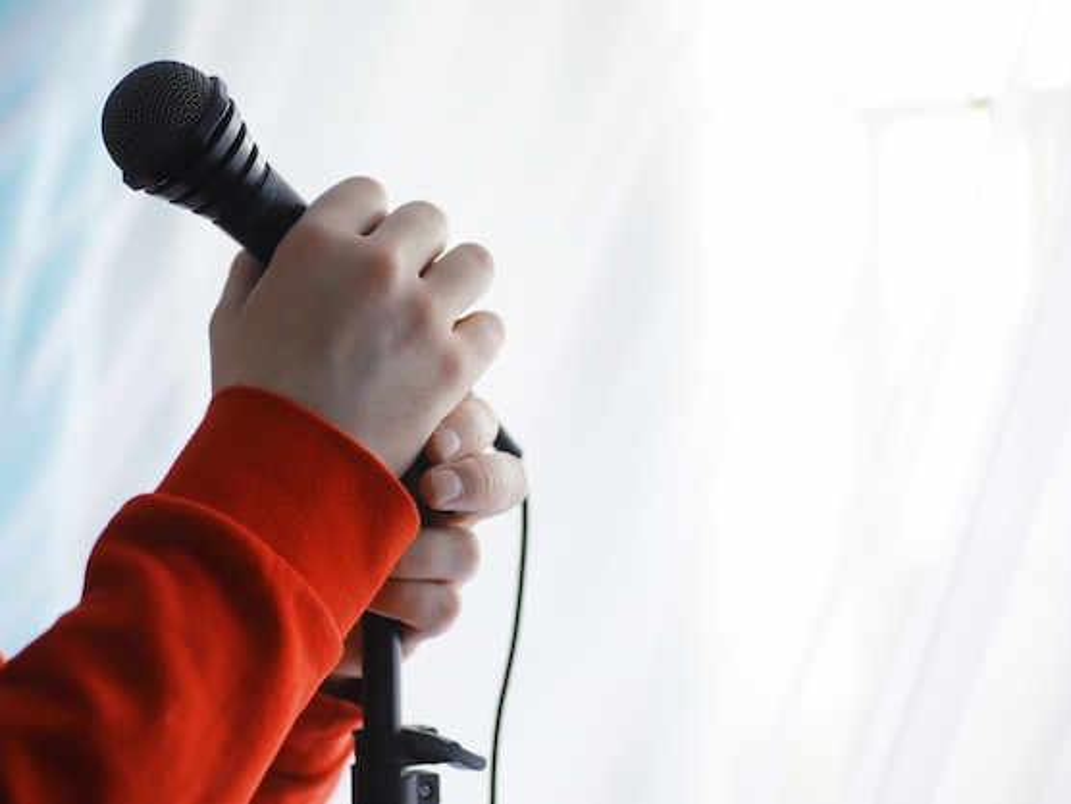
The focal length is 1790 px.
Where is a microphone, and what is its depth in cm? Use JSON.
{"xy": [205, 159], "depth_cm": 61.0}
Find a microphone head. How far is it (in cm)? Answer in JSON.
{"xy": [160, 120], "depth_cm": 60.9}
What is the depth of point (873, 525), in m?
0.851
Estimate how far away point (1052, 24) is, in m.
0.831
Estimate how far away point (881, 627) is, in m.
0.860
